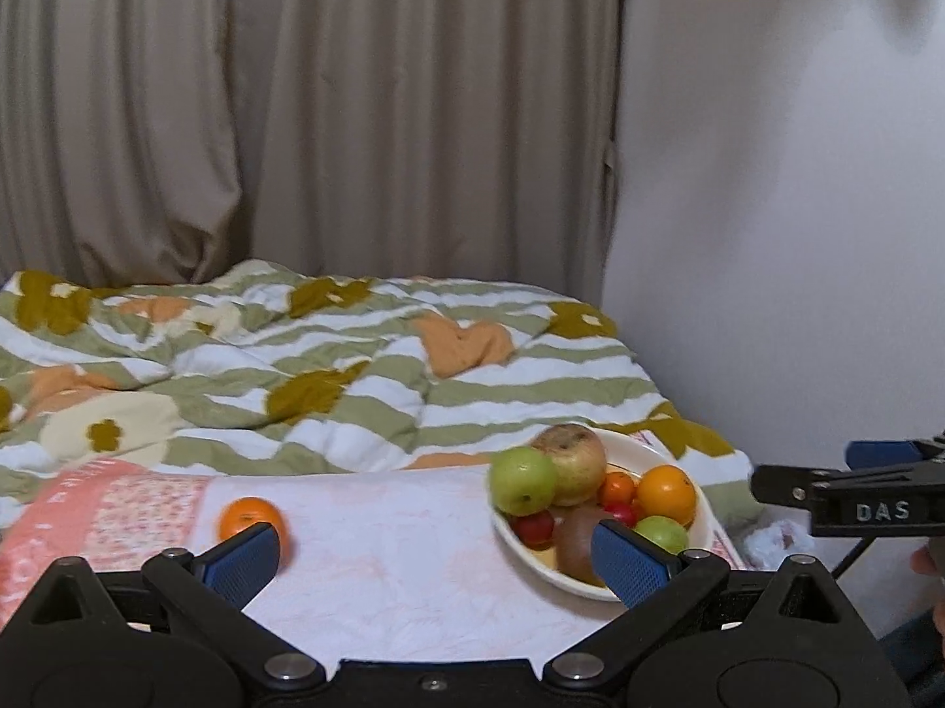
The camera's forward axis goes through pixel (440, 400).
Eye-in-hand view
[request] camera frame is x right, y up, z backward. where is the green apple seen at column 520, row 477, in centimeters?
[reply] (6.2, -4.5, -35.2)
